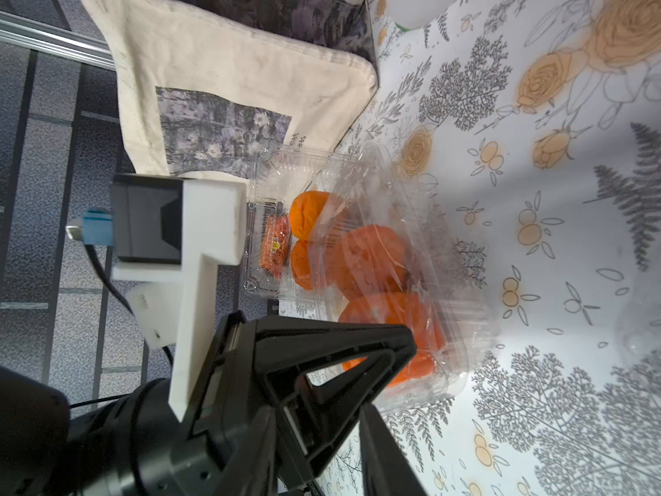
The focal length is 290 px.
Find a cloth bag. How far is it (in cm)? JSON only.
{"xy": [222, 86], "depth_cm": 34.6}
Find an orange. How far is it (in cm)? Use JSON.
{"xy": [307, 205], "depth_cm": 33.1}
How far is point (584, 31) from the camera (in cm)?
14.9
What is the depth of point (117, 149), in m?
0.626
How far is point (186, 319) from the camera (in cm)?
10.9
